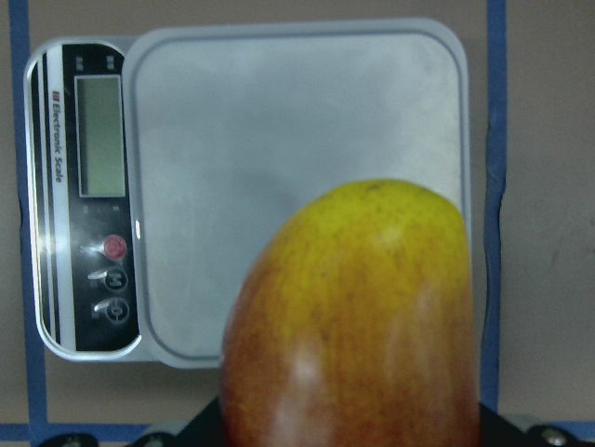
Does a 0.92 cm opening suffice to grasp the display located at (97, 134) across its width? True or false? False
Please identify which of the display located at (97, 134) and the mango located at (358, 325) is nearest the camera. The mango.
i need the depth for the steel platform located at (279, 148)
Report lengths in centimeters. 18.1 cm.
